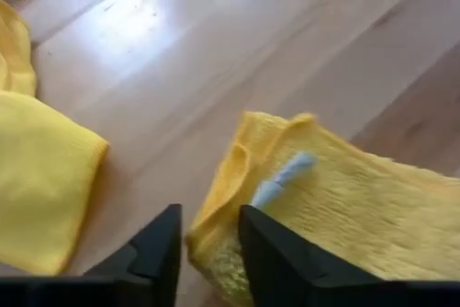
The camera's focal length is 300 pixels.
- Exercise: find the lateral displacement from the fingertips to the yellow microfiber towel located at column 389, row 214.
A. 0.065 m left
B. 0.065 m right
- B. 0.065 m right
